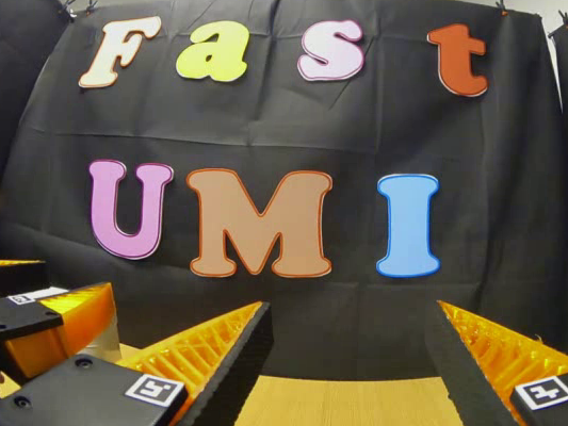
camera depth of the spot at pixel (171, 127): 894 mm
3D distance between the spot at pixel (150, 119) and the spot at pixel (171, 127): 81 mm
depth reading for the spot at pixel (158, 209): 865 mm
depth to the spot at pixel (512, 49): 817 mm
